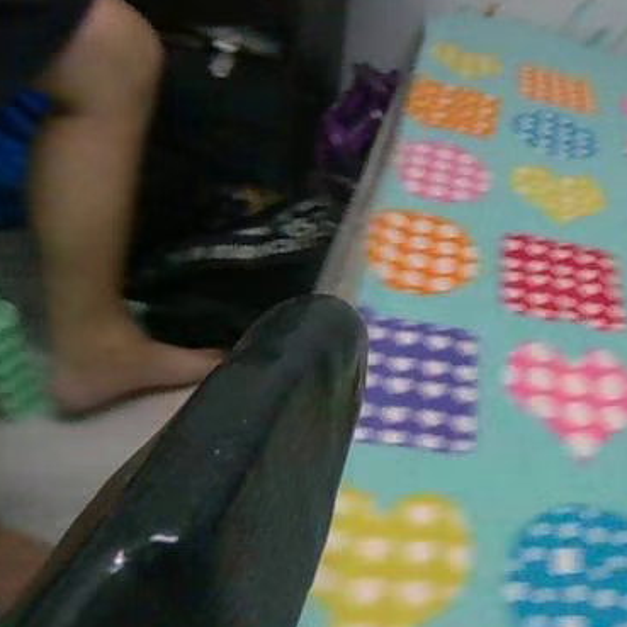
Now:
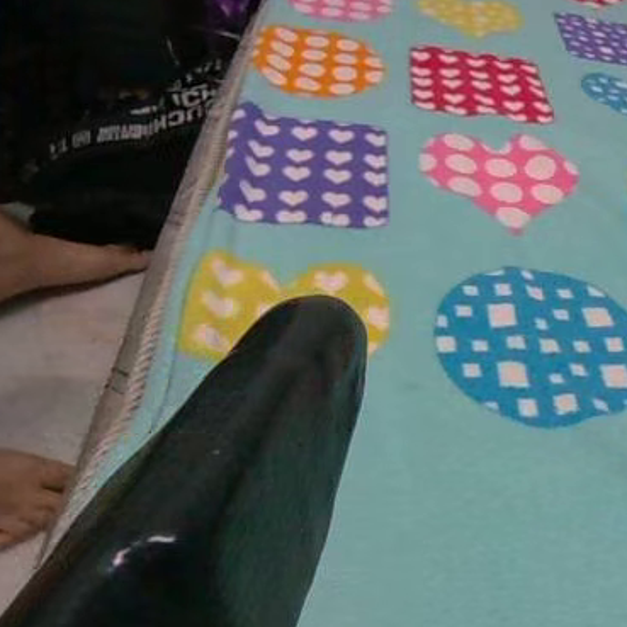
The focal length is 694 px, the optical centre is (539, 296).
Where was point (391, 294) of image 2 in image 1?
[472, 532]
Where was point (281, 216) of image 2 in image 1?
[383, 435]
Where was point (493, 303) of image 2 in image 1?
[560, 546]
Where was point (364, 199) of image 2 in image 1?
[455, 418]
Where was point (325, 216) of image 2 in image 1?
[420, 437]
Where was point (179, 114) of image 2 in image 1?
[286, 243]
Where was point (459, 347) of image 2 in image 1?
[528, 595]
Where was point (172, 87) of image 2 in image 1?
[281, 215]
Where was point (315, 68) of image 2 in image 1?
[419, 259]
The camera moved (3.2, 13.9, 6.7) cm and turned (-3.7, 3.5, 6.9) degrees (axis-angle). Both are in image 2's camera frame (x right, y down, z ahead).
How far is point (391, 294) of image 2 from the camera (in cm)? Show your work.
Match in image 1: (472, 532)
Lens distortion: small
Corrected for the turn = (472, 532) rotated by (3.7, -3.5, -6.9) degrees = (457, 493)
Parallax in y = 493 - 294 = 199 px
Pixels from centre = 493 - 296 = 197 px
Depth = (focal length * move down - pixels from centre * move ahead) / parallax = (694 * 13.9 - 197 * 6.7) / 199 = (9646.6 - 1319.9) / 199 = 8326.7 / 199 = 41.8 cm
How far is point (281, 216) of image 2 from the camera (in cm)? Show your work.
Match in image 1: (383, 435)
Lens distortion: small
Corrected for the turn = (383, 435) rotated by (3.7, -3.5, -6.9) degrees = (355, 411)
Parallax in y = 411 - 216 = 195 px
Pixels from centre = 411 - 296 = 115 px
Depth = (focal length * move down - pixels from centre * move ahead) / parallax = (694 * 13.9 - 115 * 6.7) / 195 = (9646.6 - 770.5) / 195 = 8876.1 / 195 = 45.5 cm
